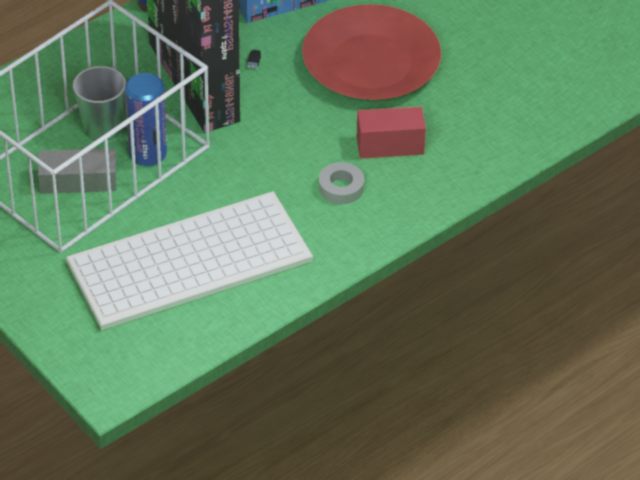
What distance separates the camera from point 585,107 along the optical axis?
134.73 inches

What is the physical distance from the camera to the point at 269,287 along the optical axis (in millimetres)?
3183

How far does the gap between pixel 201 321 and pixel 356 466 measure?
0.709 meters

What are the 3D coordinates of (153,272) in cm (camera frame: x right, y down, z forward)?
(-21.9, 4.3, 317.6)

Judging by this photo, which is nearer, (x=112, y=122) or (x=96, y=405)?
(x=96, y=405)

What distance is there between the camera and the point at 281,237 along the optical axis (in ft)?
10.582

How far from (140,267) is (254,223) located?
16.9cm

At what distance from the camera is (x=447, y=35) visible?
138.56 inches

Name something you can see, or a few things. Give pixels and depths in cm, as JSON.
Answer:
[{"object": "block", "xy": [390, 132], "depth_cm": 331.3}]

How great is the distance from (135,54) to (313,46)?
0.275 meters

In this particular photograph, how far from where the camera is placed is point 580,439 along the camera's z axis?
3.814m

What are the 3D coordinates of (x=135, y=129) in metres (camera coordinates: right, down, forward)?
(-0.251, -0.150, 3.278)

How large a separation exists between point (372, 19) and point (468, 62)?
0.157m

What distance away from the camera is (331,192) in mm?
3276

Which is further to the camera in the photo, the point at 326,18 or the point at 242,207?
the point at 326,18

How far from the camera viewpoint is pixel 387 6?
3524 mm

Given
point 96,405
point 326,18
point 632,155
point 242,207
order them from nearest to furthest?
point 96,405
point 242,207
point 326,18
point 632,155

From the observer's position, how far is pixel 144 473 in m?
3.756
